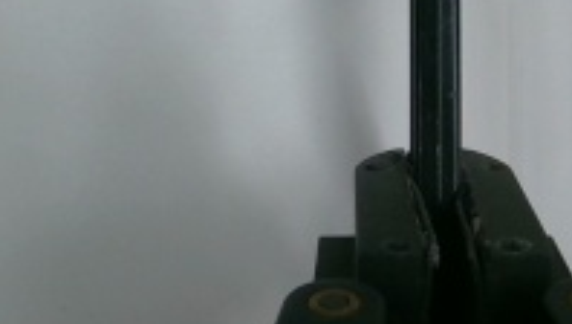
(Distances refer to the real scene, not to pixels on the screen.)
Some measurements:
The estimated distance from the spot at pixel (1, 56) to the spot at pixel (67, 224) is 4.3 cm.
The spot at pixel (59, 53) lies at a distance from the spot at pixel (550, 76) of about 13.5 cm.
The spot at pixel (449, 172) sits 9.1 cm from the camera.
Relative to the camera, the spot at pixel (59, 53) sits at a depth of 16.1 cm.
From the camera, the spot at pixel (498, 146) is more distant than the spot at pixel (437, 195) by 8.8 cm.
